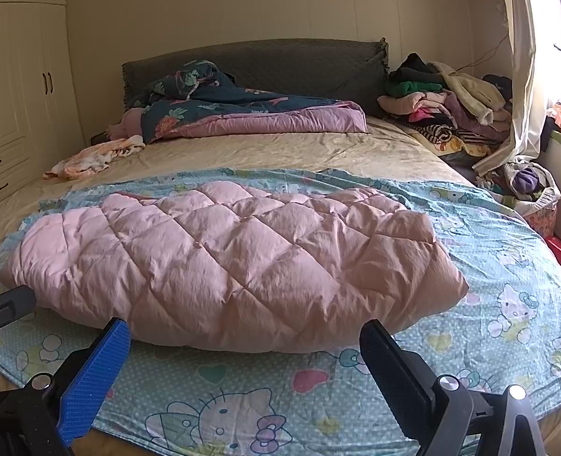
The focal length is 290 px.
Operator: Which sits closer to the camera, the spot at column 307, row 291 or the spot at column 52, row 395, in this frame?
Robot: The spot at column 52, row 395
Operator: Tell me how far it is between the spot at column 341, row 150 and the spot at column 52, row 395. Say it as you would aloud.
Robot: Forty-four inches
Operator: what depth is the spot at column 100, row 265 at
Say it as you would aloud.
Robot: Ten inches
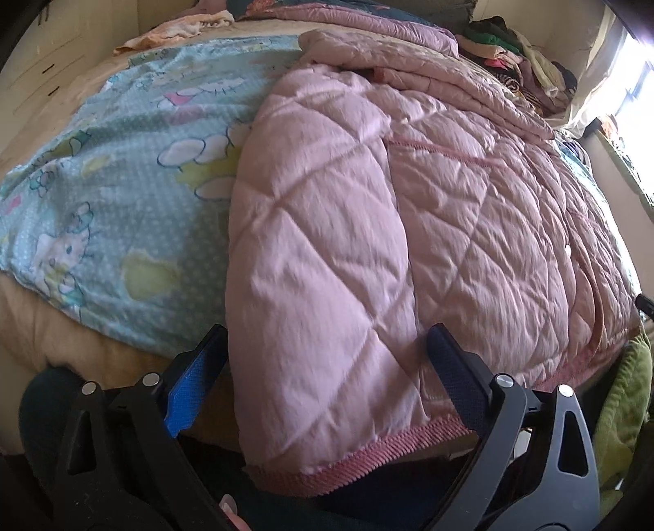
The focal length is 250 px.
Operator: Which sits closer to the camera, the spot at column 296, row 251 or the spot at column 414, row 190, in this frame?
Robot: The spot at column 296, row 251
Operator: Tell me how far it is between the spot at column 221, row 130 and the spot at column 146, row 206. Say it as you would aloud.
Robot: Three inches
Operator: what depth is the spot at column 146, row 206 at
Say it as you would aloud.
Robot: Five inches
